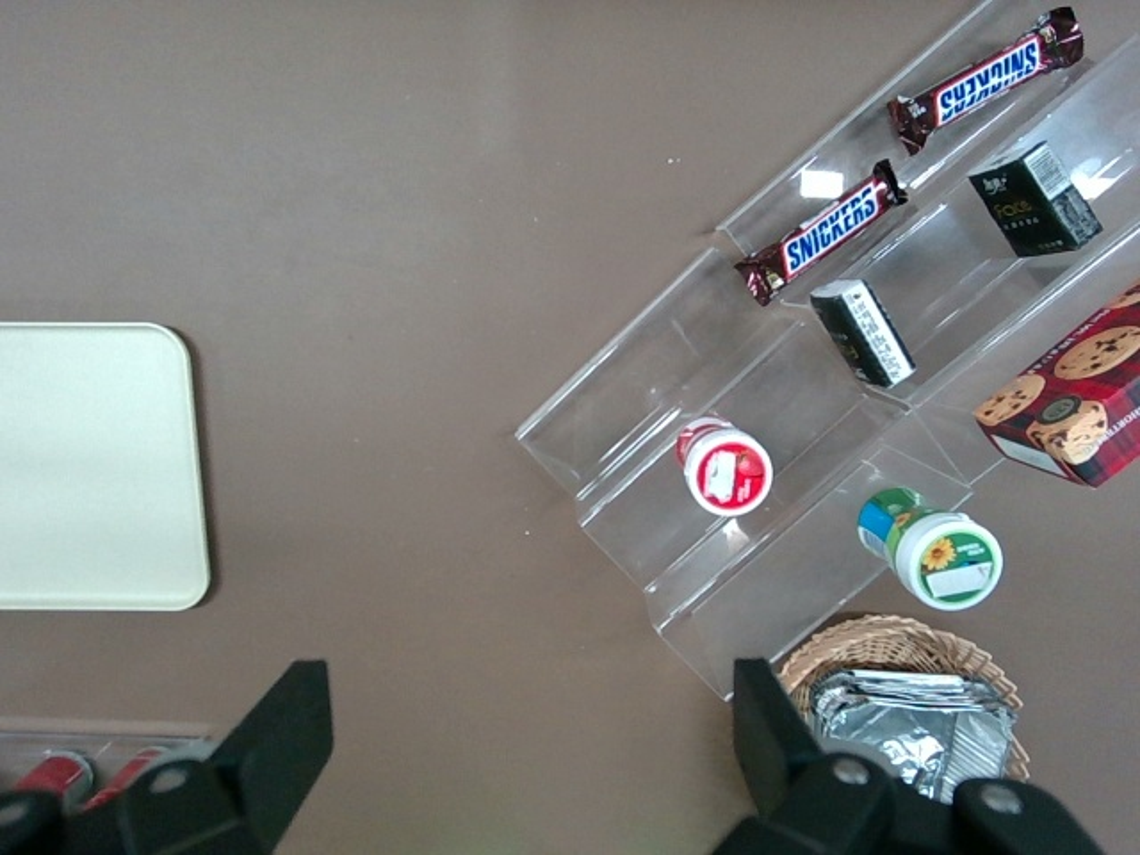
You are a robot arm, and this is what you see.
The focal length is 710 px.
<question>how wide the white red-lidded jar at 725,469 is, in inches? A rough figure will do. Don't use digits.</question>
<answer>two inches</answer>
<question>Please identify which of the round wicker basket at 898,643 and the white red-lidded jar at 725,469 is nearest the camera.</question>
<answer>the white red-lidded jar</answer>
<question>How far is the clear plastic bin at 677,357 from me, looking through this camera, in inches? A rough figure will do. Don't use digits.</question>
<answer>twenty-four inches</answer>
